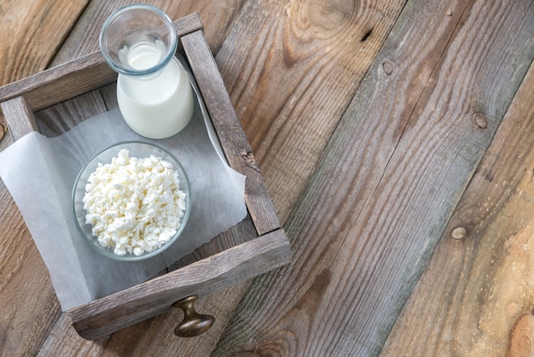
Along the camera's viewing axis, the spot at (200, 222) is 0.836 m out.
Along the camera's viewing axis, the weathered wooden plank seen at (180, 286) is 0.766 m out.
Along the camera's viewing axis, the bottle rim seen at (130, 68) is 0.762 m out.
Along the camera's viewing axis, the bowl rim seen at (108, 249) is 0.811 m out.
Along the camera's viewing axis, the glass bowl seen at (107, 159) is 0.835 m out.
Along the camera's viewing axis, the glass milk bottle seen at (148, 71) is 0.734 m out.
